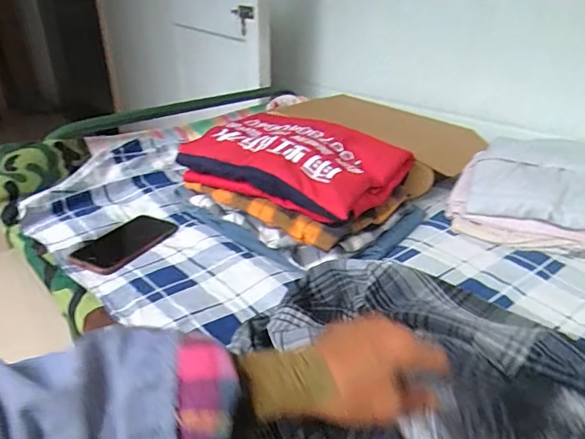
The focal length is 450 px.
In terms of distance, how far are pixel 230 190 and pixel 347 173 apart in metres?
0.190

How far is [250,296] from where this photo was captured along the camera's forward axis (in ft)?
1.975

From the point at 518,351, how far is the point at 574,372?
0.047m

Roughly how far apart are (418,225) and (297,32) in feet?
2.497

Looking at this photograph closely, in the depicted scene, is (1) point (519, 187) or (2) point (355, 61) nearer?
(1) point (519, 187)

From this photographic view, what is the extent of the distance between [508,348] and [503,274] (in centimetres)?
28.5

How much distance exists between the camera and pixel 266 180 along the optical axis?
695mm

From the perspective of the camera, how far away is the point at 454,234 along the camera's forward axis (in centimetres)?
76.6

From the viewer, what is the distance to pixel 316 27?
1.284 m

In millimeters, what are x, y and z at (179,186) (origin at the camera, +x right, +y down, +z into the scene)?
(-219, -64, 876)

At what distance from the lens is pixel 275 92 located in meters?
1.282

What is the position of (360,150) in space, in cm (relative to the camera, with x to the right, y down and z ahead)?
(11.8, -12.1, 79.3)

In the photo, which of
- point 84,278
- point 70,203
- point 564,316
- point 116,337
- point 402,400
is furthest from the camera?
point 70,203

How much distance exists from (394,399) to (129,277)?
43.7cm

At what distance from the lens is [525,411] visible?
0.332 metres

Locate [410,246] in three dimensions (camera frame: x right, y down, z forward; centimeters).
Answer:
(18.7, 4.3, 71.8)

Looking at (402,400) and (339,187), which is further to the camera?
(339,187)

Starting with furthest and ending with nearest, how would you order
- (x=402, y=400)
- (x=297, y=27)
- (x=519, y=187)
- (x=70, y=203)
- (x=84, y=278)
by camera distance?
(x=297, y=27) > (x=70, y=203) > (x=519, y=187) > (x=84, y=278) > (x=402, y=400)

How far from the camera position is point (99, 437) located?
26.4cm

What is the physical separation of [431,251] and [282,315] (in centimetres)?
33.7

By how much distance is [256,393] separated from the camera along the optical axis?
31.3 centimetres

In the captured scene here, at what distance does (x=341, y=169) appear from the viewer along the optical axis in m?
0.691
